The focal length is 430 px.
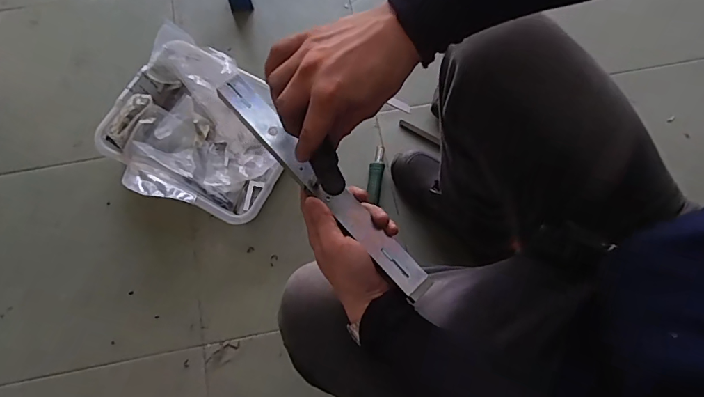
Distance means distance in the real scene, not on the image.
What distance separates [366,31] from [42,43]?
978 millimetres

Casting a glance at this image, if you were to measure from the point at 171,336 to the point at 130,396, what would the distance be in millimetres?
117

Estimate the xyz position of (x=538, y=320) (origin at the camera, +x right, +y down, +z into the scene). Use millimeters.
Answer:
(189, 124, 440)

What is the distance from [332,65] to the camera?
1.129 ft

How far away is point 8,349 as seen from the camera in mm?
793

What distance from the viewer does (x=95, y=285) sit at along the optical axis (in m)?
0.82

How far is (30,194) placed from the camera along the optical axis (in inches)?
34.32

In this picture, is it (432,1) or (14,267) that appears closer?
(432,1)

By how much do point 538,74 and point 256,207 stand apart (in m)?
0.55

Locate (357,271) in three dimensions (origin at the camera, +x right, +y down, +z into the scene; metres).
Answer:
(0.006, 0.071, 0.422)

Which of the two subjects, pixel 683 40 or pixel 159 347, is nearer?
pixel 159 347

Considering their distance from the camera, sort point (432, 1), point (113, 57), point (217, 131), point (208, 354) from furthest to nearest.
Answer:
point (113, 57) → point (217, 131) → point (208, 354) → point (432, 1)

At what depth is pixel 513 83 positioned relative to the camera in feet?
1.45

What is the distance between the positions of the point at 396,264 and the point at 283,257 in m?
0.44

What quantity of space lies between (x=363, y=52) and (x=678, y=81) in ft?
3.34

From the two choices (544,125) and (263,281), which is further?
(263,281)

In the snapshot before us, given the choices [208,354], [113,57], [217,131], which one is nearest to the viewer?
[208,354]

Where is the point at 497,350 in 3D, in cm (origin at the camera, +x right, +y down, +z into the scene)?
(14.6, 15.2, 43.3)

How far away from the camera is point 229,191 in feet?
2.76

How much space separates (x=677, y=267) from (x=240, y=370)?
696 millimetres

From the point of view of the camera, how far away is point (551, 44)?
42.3 centimetres

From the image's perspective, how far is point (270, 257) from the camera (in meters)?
0.84

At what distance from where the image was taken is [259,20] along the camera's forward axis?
0.99 meters
